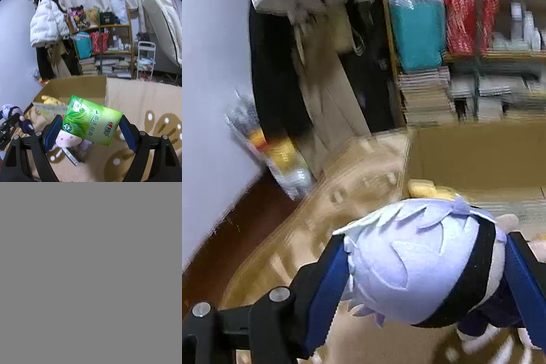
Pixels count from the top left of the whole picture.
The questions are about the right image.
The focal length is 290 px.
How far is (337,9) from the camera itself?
0.921m

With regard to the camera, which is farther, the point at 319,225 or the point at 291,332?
the point at 319,225

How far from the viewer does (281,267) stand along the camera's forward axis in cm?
36.9

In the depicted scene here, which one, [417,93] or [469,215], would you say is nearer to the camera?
[469,215]

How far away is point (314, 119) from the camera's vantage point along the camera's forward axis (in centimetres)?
107.9

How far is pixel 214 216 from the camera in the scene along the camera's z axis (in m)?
1.050

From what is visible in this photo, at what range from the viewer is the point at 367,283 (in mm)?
102

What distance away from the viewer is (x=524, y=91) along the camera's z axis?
946mm

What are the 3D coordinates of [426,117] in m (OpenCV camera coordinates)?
(0.248, -0.258, 1.110)

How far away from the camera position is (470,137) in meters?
0.323

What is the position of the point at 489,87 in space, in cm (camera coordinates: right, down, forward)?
(47.2, -36.4, 98.5)

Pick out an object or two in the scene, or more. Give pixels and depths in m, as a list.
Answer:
- little doll (427, 264): 0.094 m
- cardboard box (524, 157): 0.320 m

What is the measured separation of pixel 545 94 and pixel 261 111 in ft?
3.524

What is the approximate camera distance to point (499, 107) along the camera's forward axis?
1.016 metres

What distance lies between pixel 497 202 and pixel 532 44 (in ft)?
2.896

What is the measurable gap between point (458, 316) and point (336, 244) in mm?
55

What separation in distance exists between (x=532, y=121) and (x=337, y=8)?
0.898m

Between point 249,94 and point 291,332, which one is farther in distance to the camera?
point 249,94
